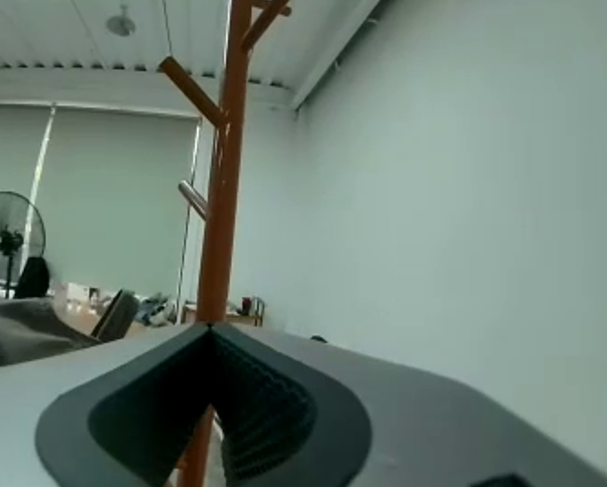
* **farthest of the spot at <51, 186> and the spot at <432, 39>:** spot at <51, 186>
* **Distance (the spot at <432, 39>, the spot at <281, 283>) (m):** 2.15
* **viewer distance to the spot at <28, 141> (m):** 1.80
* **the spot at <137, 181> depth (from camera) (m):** 2.28
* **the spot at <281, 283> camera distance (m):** 2.58
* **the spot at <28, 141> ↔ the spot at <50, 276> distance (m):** 1.49
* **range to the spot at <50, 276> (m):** 2.00
